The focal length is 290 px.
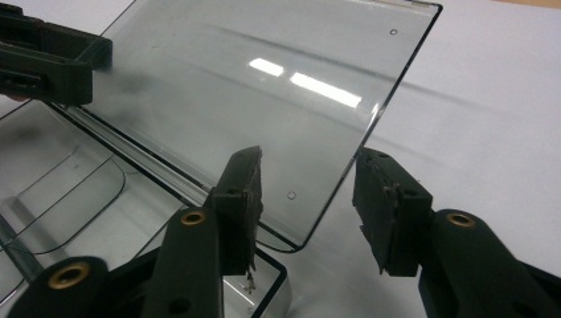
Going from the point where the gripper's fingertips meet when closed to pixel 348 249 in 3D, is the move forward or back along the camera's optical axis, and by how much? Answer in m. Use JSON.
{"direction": "forward", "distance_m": 0.026}

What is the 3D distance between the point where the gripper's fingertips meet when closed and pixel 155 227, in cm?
9.3

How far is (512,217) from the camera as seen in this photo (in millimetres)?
137

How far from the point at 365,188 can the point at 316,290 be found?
0.203ft

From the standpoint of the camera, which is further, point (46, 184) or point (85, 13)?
point (85, 13)

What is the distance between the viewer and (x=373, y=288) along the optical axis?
0.127 meters

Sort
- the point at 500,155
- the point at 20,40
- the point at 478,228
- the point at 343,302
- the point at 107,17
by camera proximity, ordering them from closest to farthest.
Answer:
the point at 478,228 → the point at 343,302 → the point at 500,155 → the point at 20,40 → the point at 107,17

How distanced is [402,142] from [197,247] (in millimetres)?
149

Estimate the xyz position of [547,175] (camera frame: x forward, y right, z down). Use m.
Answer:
(0.148, 0.138, 0.009)

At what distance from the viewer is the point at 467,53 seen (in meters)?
0.213

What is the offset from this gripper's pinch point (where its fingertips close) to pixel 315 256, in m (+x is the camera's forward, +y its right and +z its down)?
(0.026, 0.008, 0.040)

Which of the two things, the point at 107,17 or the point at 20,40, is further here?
the point at 107,17

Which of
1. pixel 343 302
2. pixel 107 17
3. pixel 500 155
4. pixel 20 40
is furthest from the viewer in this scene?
pixel 107 17

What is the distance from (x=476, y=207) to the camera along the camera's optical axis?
0.143 m

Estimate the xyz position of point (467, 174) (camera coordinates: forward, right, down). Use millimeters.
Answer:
(154, 101, 8)

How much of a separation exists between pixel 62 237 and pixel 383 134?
19.2 centimetres

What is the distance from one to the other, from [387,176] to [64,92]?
161 millimetres

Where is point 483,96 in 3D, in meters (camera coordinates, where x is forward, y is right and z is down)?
(0.186, 0.133, -0.041)

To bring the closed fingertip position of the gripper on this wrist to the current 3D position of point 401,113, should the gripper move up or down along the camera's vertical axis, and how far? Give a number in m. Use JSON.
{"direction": "up", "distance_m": 0.036}

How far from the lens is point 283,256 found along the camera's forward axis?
140 mm

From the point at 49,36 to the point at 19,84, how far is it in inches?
2.25

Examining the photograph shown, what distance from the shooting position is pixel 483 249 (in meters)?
0.059

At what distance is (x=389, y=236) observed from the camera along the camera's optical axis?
0.243 feet

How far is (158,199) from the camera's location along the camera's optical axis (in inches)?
6.55

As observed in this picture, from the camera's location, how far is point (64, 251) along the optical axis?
0.499 ft
